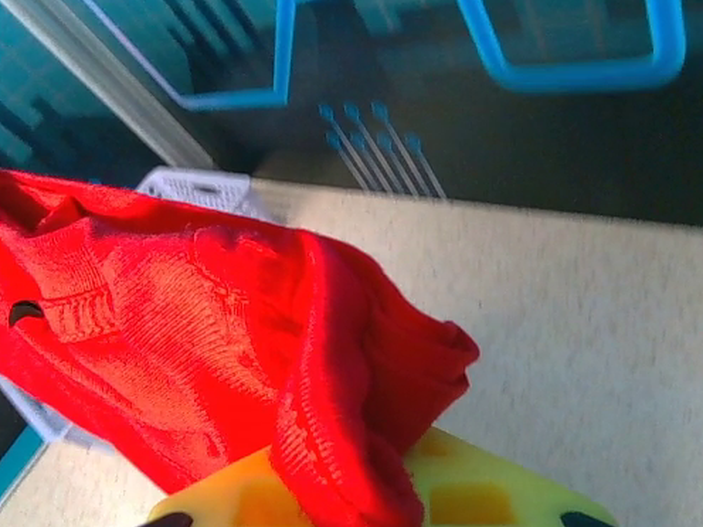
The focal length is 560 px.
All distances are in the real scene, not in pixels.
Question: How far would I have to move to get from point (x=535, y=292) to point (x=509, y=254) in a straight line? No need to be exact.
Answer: About 5 cm.

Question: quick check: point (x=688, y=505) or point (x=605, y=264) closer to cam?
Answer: Point (x=688, y=505).

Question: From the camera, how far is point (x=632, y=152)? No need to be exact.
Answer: About 39 cm.

